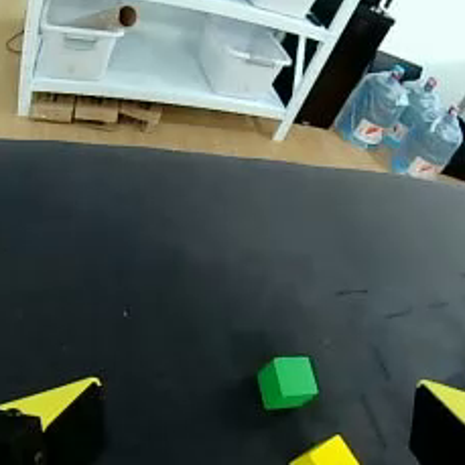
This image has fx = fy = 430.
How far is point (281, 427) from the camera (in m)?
0.289
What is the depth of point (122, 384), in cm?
26.4
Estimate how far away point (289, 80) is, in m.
1.858
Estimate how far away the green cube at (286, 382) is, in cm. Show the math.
Actual size ≈ 3.8 cm
Endpoints: (261, 387), (313, 377)
Apparent size = √((313 − 261)² + (387 − 377)²) = 53 px
Distance = focal length × actual size / apparent size = 430 × 3.8 / 53 = 30.8 cm
